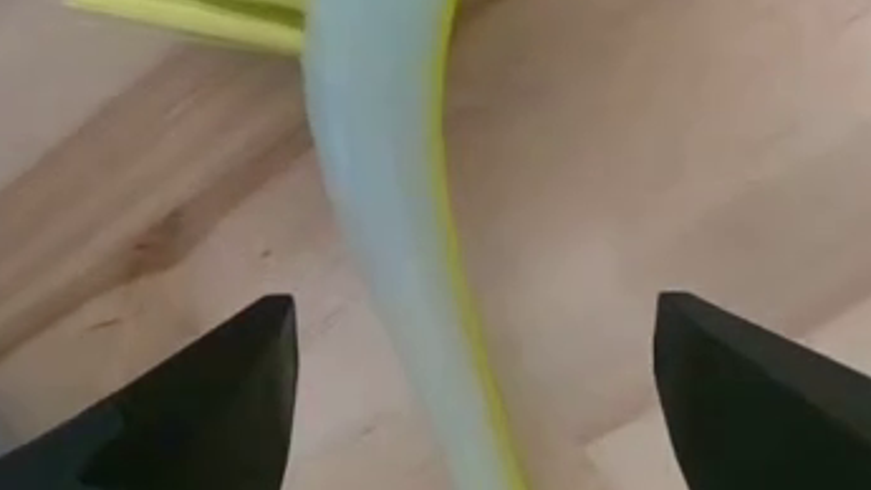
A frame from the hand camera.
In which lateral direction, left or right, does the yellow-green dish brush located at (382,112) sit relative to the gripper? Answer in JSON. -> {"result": "left"}
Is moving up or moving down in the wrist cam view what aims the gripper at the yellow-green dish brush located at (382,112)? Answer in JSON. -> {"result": "up"}
